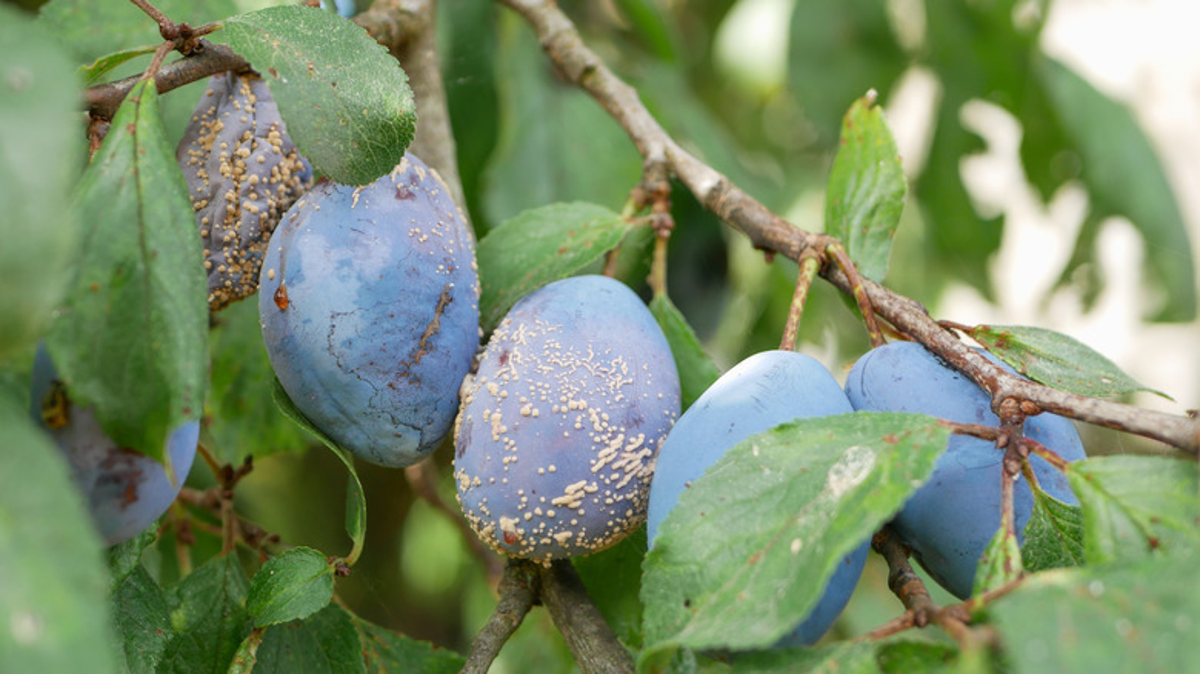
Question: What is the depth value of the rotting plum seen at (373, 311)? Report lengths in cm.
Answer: 25.5

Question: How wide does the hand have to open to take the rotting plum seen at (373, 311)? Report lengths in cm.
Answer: 3.6

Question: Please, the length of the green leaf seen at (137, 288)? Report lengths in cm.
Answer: 4.8

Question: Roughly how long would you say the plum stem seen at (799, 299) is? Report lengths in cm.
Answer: 1.7

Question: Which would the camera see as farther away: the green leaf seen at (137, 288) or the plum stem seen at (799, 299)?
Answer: plum stem

